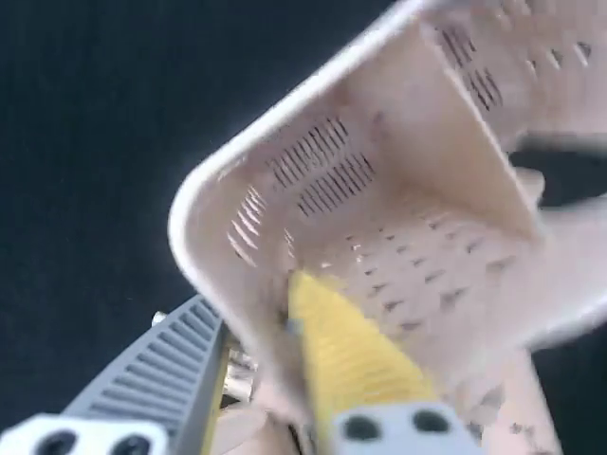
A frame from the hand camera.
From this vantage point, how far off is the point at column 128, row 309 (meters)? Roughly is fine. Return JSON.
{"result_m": 0.25}
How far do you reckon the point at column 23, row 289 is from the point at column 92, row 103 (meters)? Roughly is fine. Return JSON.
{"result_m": 0.11}
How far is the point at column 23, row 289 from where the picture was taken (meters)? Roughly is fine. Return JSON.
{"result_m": 0.24}
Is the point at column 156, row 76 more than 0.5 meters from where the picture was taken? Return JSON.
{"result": false}
